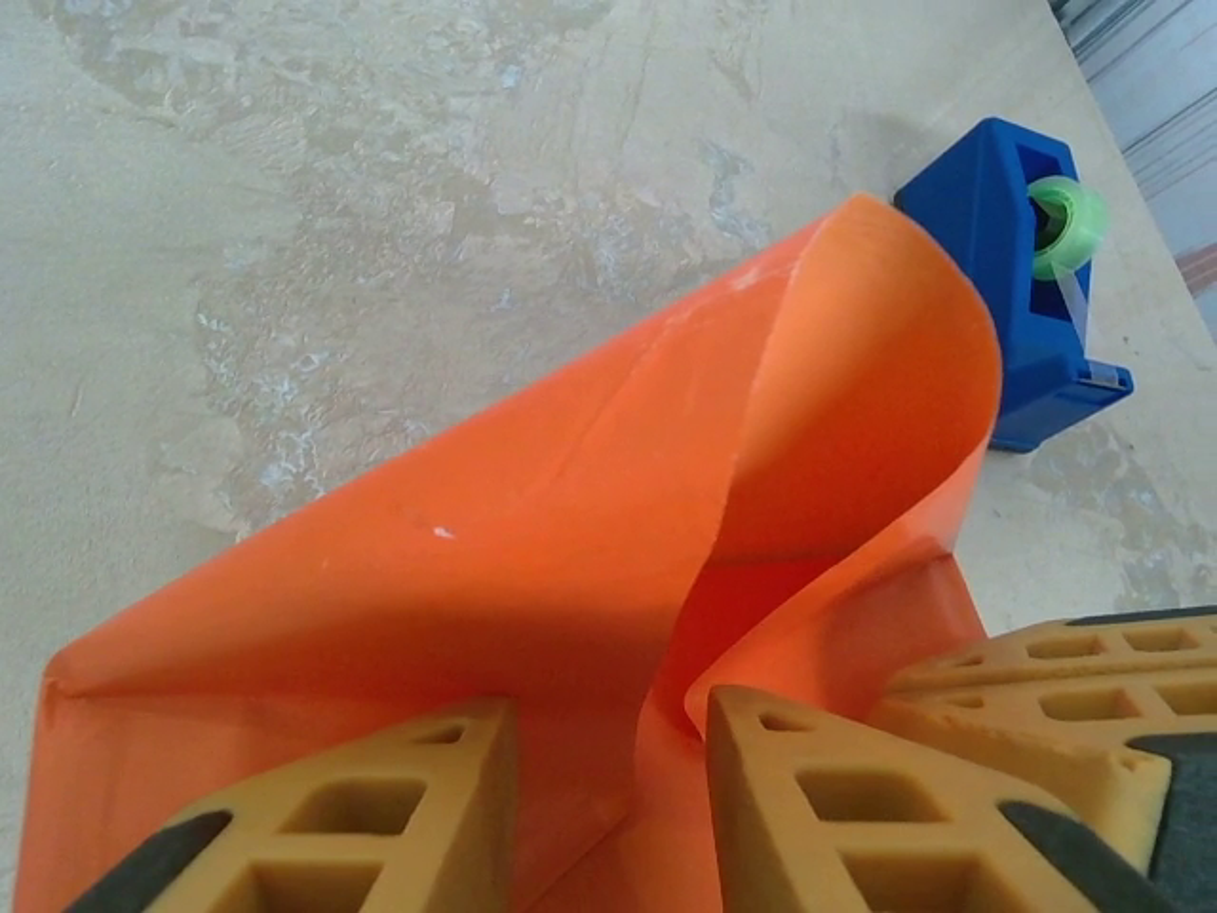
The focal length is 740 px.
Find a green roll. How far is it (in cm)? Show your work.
Position in the image: (1065, 213)
Opposite edges: (1065, 177), (1072, 272)
Size in the image = √((1072 - 1065)² + (272 - 177)²) = 95 px
True size ≈ 4.5 cm
Depth = focal length · true size / size in the image = 740 · 4.5 / 95 = 35.1 cm
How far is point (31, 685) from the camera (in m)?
0.198
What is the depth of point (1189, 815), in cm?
7.5
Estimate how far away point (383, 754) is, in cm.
7.5
